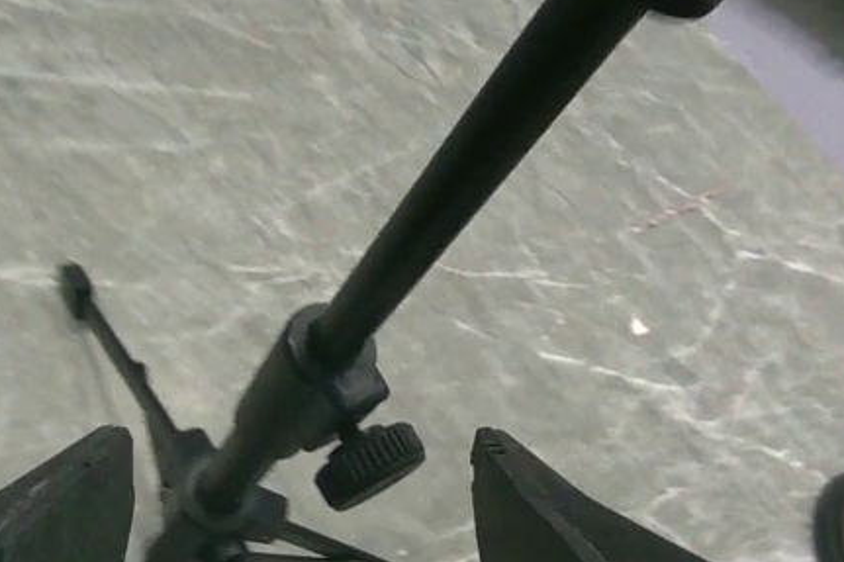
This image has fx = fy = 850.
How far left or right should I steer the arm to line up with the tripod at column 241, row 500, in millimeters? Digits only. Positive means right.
-18
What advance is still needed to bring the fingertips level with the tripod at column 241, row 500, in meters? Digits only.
0.030
